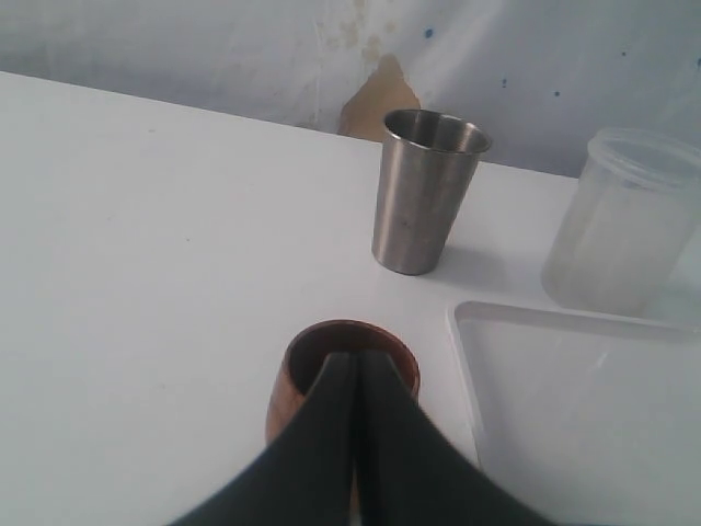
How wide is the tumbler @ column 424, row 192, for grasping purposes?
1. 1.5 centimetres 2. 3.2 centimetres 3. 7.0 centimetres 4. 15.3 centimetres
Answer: 3
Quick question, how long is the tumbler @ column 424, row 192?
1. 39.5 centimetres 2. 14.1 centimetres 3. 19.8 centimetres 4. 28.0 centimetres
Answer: 2
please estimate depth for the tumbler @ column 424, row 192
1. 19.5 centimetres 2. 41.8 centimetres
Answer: 2
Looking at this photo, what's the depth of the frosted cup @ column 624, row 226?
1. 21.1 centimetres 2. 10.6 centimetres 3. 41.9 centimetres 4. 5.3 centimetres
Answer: 3
